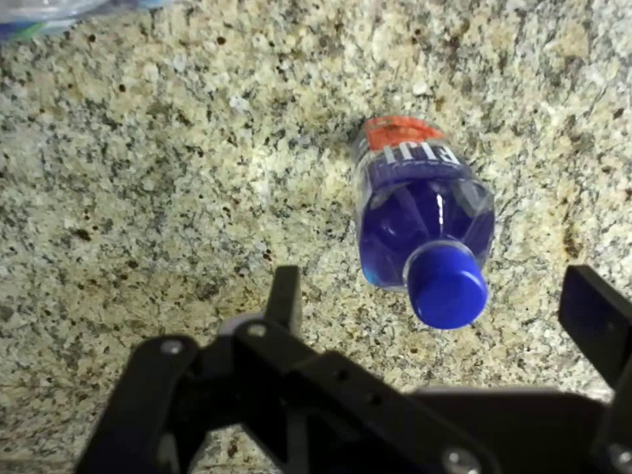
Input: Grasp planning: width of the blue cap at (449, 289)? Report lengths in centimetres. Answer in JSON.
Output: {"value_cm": 2.9}
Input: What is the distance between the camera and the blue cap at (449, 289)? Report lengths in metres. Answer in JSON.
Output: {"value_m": 0.186}
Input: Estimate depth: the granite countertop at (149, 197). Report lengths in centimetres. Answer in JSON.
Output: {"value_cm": 35.7}
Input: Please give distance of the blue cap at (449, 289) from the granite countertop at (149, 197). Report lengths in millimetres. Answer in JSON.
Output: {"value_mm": 257}
